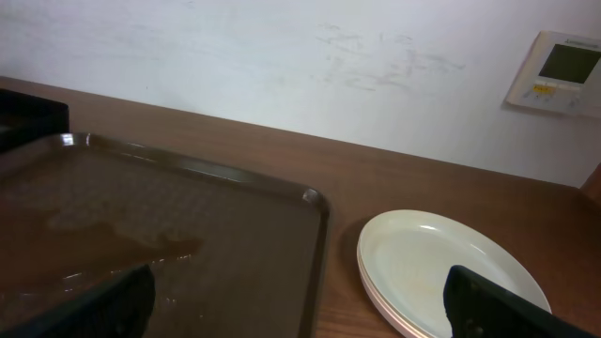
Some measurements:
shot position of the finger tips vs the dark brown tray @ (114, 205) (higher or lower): Lower.
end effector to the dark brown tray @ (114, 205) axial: 0.226 m.
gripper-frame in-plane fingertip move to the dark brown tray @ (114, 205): Left: 0.213 m / down: 0.113 m.
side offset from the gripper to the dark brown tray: Left: 0.213 m.
